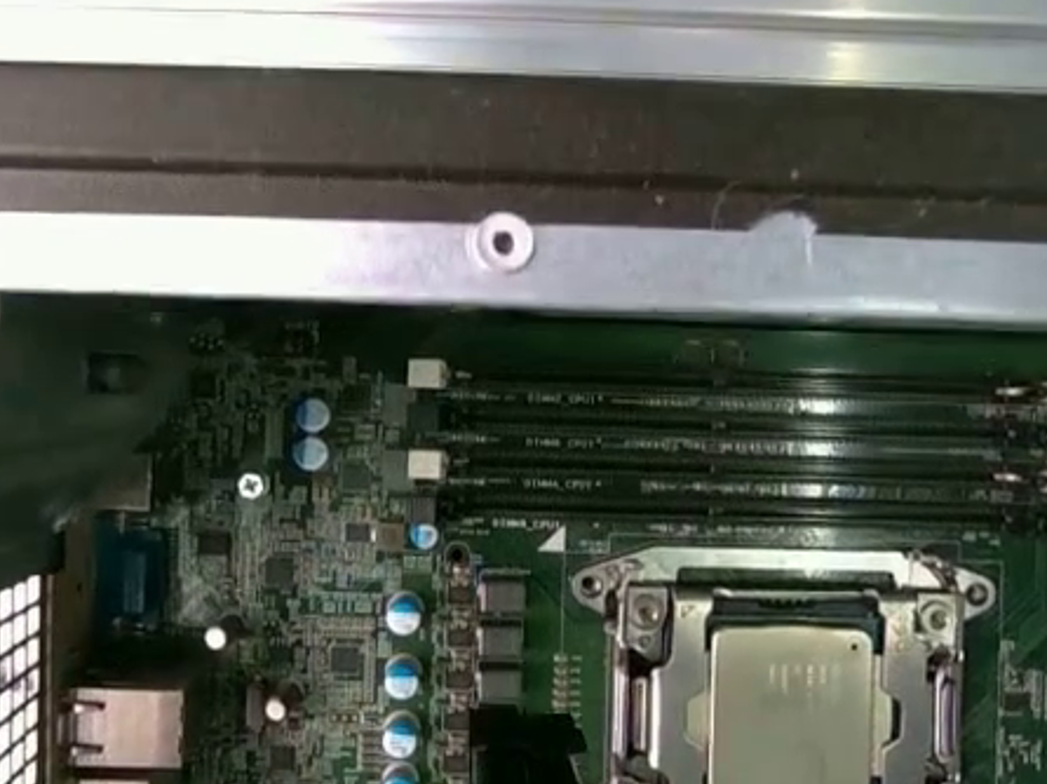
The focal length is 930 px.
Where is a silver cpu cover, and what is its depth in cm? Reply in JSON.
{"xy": [787, 679], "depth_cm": 21.6}
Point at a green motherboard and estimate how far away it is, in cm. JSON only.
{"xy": [390, 489], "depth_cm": 22.3}
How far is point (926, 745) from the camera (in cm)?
21.7
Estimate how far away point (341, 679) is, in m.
0.223
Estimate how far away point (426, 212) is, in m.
0.076
